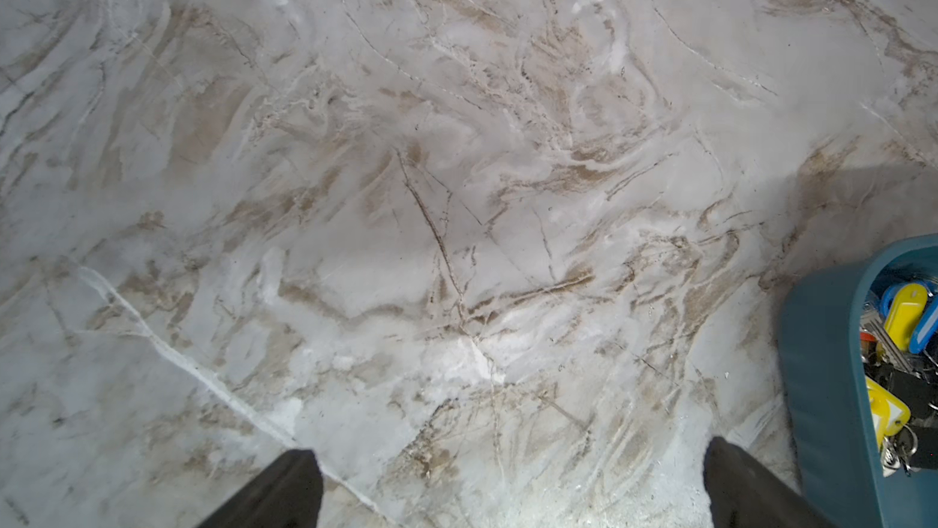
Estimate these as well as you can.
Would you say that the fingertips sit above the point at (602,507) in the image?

Yes.

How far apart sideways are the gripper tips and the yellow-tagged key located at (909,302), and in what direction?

9.5 in to the right.

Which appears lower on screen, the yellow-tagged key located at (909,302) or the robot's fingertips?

The robot's fingertips.

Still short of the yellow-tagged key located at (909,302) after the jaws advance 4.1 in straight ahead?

Yes.

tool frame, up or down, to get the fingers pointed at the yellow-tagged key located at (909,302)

Down.

